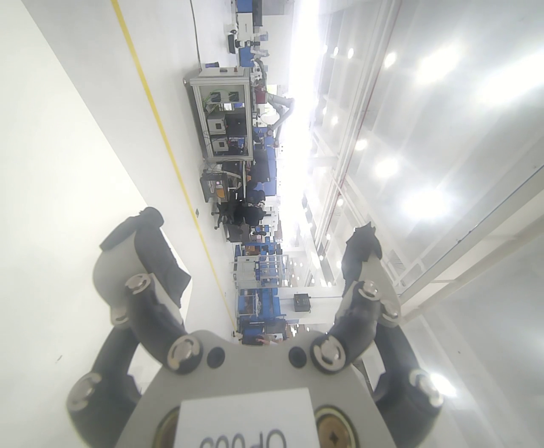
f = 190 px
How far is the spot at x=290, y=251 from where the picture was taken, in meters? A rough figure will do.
Approx. 6.86 meters

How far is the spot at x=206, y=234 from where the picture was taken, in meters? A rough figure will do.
Approx. 3.31 meters

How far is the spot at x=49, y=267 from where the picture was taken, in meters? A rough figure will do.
Approx. 0.30 meters

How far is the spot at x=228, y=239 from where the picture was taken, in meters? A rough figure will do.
Approx. 4.79 meters

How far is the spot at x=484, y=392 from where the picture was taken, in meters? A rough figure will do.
Approx. 3.12 meters

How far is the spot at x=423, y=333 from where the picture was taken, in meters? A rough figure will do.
Approx. 4.30 meters

